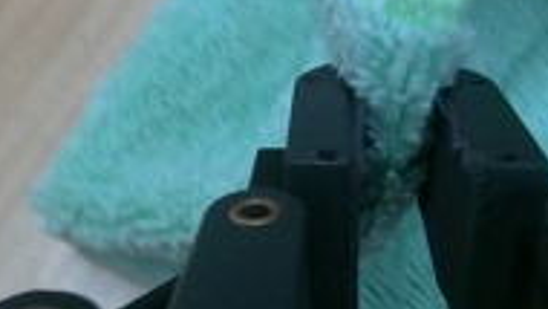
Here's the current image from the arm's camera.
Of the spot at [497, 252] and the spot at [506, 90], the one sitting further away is the spot at [506, 90].
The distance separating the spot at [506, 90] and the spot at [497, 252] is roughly 0.095 metres.
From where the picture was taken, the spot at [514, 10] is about 0.158 metres away.
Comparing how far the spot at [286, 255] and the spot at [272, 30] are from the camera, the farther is the spot at [272, 30].
